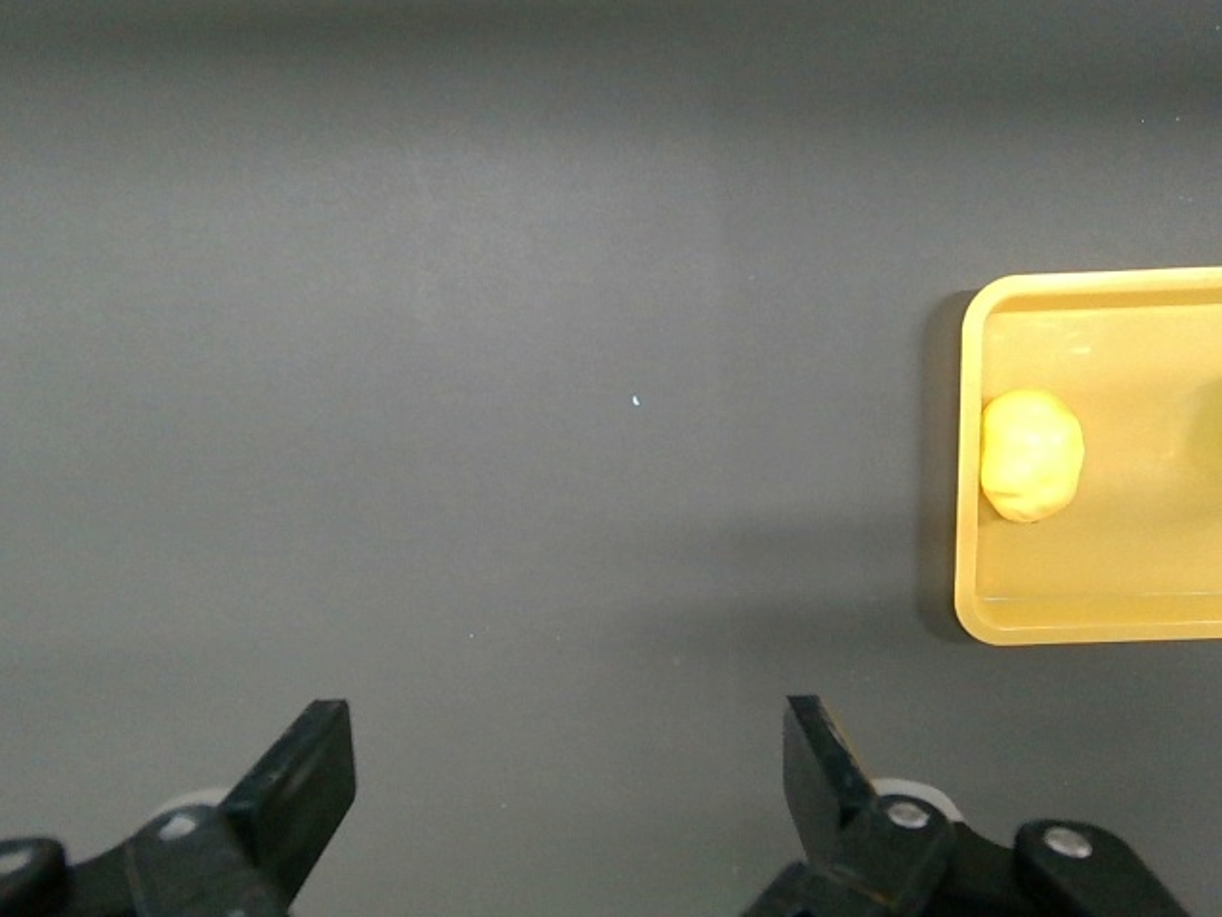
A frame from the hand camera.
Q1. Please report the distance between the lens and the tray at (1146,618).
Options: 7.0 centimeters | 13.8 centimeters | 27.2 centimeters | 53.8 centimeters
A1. 53.8 centimeters

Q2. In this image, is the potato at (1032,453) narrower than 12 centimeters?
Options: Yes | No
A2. Yes

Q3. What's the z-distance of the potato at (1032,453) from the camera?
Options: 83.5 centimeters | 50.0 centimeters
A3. 50.0 centimeters

